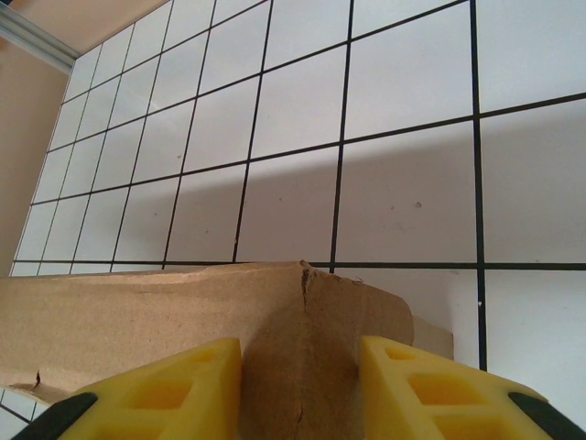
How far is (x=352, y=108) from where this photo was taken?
11.71 inches

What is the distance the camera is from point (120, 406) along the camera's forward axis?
0.061 metres

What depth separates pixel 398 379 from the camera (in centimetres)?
6.7

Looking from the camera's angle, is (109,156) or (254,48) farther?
(109,156)

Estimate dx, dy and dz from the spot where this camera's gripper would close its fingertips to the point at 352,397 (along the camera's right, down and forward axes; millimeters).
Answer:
(13, 10, -1)

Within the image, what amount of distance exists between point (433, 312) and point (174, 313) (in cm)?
16.6

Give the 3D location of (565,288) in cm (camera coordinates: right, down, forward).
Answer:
(14.4, 3.4, 18.9)

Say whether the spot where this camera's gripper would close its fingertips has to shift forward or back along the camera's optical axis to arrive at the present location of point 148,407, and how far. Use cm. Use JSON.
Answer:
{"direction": "back", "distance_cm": 2.3}

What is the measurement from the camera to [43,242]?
561mm

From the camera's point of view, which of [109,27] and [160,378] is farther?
[109,27]

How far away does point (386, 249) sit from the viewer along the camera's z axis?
249 millimetres

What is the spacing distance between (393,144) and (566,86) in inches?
4.19

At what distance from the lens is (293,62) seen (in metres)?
0.353

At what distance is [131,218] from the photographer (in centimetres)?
43.9

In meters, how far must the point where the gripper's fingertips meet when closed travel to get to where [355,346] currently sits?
0.015

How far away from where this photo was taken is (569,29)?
0.222 m

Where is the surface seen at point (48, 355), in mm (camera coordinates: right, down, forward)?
(-101, 54, 148)

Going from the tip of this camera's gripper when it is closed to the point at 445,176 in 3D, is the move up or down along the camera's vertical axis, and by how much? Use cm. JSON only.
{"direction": "up", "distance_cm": 6.6}

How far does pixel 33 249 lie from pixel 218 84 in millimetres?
419

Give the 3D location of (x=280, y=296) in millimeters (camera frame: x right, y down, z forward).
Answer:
(-3, 19, 94)

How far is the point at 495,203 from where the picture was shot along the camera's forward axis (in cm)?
21.8

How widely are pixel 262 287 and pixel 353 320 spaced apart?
0.027 meters

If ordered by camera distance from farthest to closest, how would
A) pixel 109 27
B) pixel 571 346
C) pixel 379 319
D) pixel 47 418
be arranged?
1. pixel 109 27
2. pixel 571 346
3. pixel 379 319
4. pixel 47 418

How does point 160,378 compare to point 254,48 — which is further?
point 254,48

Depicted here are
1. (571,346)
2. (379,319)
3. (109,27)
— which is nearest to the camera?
(379,319)

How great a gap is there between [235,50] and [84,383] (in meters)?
0.381

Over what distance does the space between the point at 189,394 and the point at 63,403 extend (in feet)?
0.069
